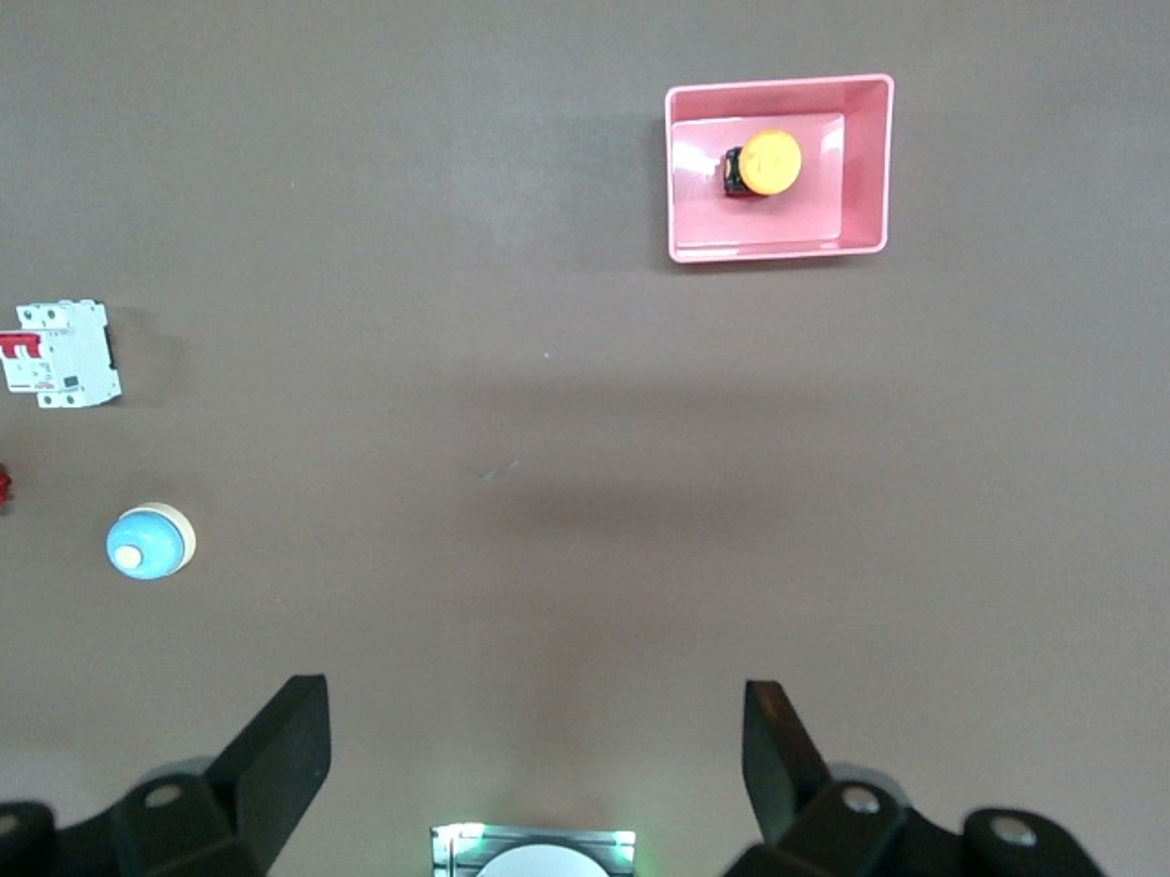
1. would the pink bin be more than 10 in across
no
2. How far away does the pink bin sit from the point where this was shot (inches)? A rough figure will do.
19
